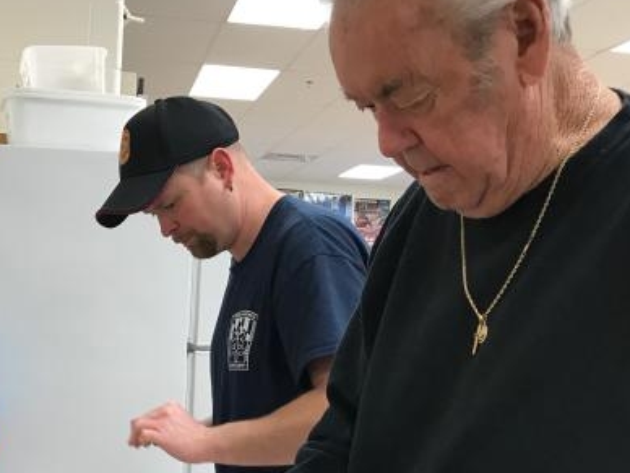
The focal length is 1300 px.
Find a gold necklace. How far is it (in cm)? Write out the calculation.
Position in the image: (522, 256)
Endpoints: (473, 353), (593, 103)
Size in the image = √((593 − 473)² + (353 − 103)²) = 277 px
Actual size ≈ 27.7 cm
Distance = focal length × actual size ÷ size in the image = 1300 × 27.7 ÷ 277 = 130.0 cm
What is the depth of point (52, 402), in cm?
287.2
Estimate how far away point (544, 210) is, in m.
1.28
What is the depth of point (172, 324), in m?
2.87
